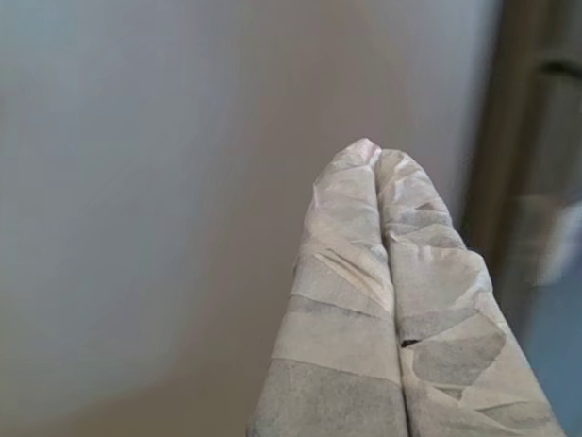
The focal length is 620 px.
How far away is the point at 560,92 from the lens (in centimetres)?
46.3

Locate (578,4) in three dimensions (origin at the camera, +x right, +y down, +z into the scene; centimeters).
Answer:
(20.2, -15.1, 42.0)

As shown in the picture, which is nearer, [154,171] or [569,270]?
[154,171]

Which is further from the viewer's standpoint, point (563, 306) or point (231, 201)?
point (563, 306)

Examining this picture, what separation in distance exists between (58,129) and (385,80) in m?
0.212

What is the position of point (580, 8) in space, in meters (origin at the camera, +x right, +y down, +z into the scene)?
(0.204, -0.149, 0.421)

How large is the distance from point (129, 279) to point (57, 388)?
0.087 m

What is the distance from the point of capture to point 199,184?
0.366m

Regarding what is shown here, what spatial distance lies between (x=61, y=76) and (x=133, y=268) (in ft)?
0.435

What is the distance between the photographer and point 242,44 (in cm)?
32.6

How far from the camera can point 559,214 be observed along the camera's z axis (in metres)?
0.503

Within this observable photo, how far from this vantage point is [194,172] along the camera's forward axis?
0.359 meters

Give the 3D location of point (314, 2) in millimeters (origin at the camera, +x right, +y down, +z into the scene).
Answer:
(13, -119, 336)

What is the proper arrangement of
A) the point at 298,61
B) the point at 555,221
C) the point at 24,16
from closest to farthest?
the point at 24,16
the point at 298,61
the point at 555,221

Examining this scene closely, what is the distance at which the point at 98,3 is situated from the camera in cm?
27.1

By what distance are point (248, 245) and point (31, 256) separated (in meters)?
0.143

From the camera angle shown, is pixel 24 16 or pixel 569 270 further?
pixel 569 270

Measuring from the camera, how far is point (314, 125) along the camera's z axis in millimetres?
393

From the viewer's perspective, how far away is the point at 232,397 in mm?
523

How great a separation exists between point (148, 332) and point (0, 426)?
0.102 metres

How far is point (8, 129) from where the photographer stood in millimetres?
282

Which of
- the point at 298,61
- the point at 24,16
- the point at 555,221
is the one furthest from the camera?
the point at 555,221

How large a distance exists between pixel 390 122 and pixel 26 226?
0.247 metres
